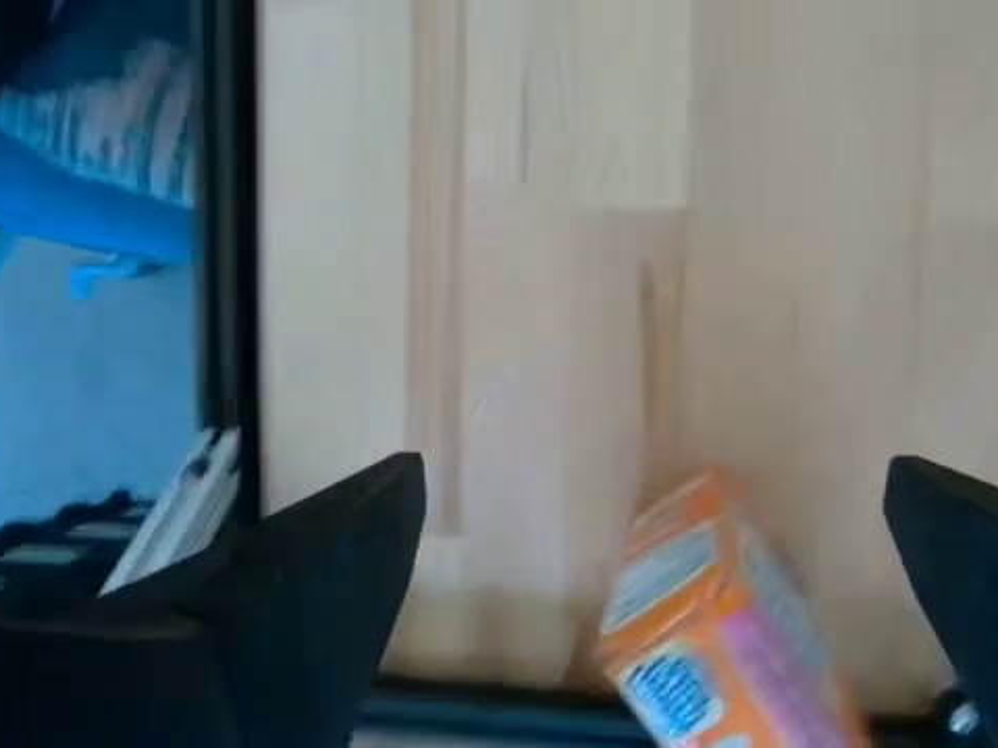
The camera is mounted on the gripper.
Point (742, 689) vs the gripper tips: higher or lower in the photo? Lower
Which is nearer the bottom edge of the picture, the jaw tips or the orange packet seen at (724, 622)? The orange packet seen at (724, 622)
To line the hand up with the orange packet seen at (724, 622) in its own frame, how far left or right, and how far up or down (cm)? Right by 1.9 centimeters; down by 5.7 centimeters
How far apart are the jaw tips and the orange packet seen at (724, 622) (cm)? Around 6.9 centimeters
